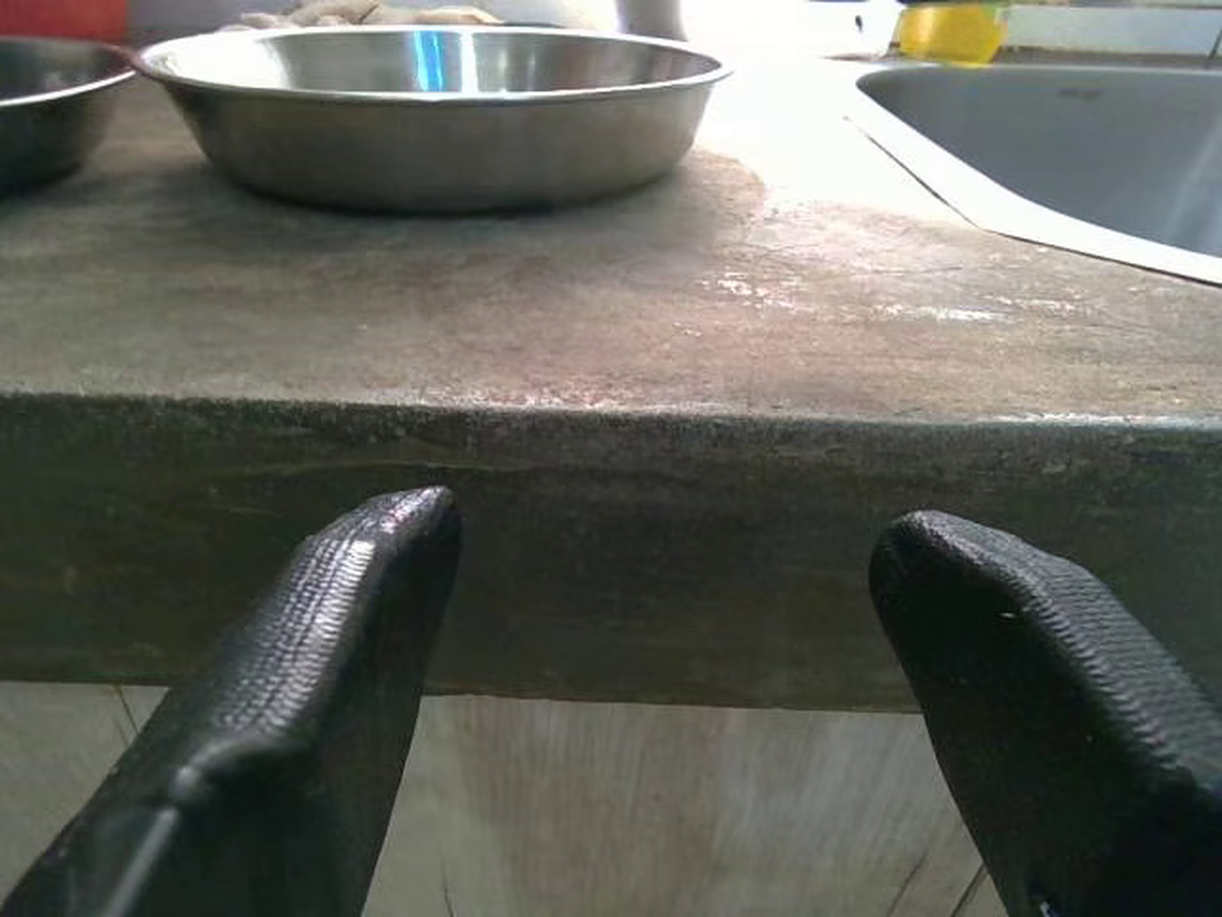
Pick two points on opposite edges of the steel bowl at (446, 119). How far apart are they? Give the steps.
Physical size ≈ 14.1 cm
Opposite edges: (186, 119), (699, 119)
Size in pixels = 699 - 186 = 513 px
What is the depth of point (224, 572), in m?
0.150
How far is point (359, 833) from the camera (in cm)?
6.9
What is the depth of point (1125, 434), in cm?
13.0
